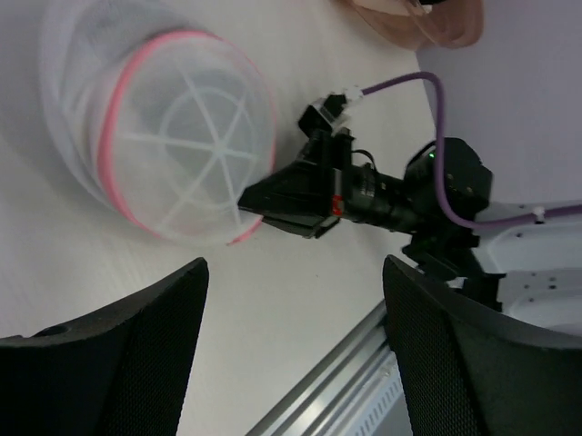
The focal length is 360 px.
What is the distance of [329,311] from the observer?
0.441m

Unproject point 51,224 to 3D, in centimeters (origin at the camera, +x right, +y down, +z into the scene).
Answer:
(-17.4, 0.4, 25.0)

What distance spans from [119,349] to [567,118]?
0.754 metres

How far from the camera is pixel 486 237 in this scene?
33.3 centimetres

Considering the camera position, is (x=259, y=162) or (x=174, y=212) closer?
(x=174, y=212)

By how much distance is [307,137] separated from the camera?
17.32 inches

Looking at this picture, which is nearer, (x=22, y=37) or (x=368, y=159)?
(x=22, y=37)

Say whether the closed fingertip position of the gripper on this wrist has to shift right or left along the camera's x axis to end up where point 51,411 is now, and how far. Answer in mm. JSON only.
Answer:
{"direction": "left", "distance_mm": 40}

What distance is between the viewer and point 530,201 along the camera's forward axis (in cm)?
68.5

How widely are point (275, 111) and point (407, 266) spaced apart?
1.047 ft

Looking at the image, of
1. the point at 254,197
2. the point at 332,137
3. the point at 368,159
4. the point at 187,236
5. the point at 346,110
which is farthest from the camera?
the point at 368,159

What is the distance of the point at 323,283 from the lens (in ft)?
1.434

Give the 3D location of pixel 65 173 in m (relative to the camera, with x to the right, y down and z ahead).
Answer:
(-0.169, -0.034, 0.259)

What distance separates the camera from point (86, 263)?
0.864 ft

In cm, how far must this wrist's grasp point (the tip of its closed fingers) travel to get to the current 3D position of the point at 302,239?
26.9

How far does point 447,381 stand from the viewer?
84mm

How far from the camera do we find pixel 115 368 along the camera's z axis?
7.4 cm

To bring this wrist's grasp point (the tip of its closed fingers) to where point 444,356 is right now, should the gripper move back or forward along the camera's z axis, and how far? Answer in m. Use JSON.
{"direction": "back", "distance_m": 0.064}

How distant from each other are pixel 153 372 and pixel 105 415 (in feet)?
0.069

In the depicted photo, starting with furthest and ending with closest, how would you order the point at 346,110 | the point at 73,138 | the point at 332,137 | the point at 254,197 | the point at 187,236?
the point at 346,110, the point at 332,137, the point at 254,197, the point at 187,236, the point at 73,138

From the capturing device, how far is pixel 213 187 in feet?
0.963

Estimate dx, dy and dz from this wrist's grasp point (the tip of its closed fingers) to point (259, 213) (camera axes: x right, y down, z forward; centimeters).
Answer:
(-3.1, -2.4, 16.7)

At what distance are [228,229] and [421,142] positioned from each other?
46.8 cm

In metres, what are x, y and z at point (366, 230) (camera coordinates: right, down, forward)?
(0.101, 0.015, 0.509)

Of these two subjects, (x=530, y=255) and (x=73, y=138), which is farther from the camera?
(x=530, y=255)

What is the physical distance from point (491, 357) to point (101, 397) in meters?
0.075

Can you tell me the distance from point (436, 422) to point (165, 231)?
0.752ft
